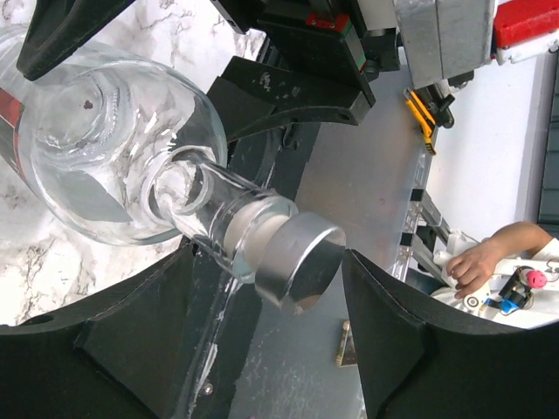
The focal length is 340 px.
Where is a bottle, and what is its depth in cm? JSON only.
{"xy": [113, 139], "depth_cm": 14.9}
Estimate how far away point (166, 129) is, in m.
0.16
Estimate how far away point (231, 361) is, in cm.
40.7
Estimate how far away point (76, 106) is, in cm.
14.5
